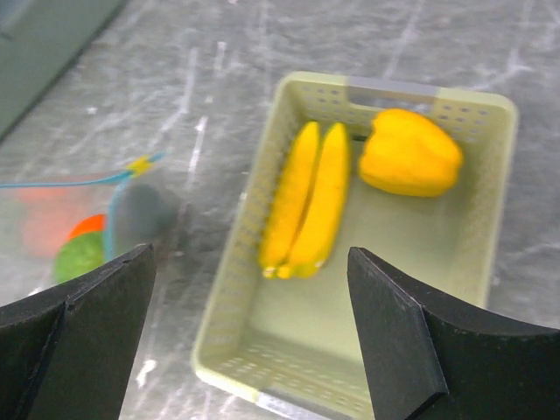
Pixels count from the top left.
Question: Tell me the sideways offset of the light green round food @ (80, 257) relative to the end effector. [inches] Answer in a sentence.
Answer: The lateral shift required before the jaws line up with the light green round food @ (80, 257) is 6.2 inches to the left.

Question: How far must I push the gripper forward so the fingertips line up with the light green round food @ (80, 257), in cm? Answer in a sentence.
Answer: The light green round food @ (80, 257) lies ahead of the gripper tips, along the gripper axis, by 9.7 centimeters.

